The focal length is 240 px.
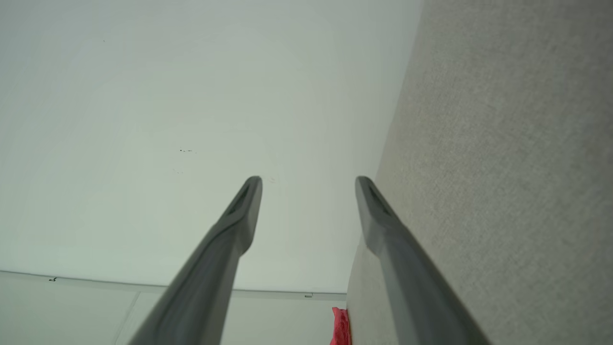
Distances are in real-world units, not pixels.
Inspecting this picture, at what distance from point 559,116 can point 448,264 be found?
5.81 inches

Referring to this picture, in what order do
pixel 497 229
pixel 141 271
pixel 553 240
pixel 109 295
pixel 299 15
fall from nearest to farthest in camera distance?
pixel 553 240 < pixel 497 229 < pixel 299 15 < pixel 109 295 < pixel 141 271

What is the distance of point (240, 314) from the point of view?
1.047 metres

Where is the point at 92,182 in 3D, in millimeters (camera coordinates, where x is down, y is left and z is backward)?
(45, 738, -783)

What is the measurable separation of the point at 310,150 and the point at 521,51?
0.538 metres

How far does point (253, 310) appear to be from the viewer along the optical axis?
1.063 m

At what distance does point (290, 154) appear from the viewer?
683 mm

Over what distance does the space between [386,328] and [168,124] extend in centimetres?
70.3

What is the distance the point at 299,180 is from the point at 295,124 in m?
0.187

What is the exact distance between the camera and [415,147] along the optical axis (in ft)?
0.968

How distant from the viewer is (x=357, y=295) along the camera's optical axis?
0.552 meters

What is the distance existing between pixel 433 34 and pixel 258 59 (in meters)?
0.390

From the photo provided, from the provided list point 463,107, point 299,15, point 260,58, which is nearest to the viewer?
point 463,107

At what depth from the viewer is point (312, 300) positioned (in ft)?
3.617

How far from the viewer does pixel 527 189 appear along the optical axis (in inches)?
5.59

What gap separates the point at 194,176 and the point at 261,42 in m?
0.466

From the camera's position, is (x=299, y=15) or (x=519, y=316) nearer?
(x=519, y=316)

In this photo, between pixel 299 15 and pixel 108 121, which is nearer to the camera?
pixel 299 15

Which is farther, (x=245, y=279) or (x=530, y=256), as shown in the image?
(x=245, y=279)

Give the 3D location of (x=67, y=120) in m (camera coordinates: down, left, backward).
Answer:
(-0.143, 0.701, -0.658)

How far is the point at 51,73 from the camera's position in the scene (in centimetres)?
58.3

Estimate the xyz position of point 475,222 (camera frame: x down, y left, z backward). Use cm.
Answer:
(4.3, -13.7, -18.5)

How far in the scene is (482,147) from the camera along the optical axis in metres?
0.182
